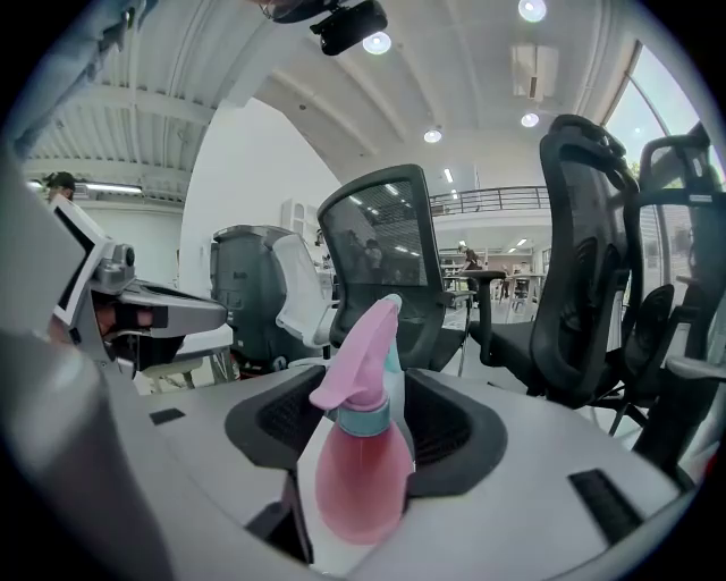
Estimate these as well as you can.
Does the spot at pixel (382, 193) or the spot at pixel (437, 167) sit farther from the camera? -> the spot at pixel (437, 167)
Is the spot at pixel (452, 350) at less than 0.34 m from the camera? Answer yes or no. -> no
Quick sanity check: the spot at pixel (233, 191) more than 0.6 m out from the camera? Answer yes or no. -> yes
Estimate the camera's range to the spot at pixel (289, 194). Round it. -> about 2.3 m
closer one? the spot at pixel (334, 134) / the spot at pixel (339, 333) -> the spot at pixel (339, 333)
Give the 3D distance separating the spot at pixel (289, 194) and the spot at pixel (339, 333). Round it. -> about 2.5 m
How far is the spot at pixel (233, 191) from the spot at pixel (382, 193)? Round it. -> about 2.0 m
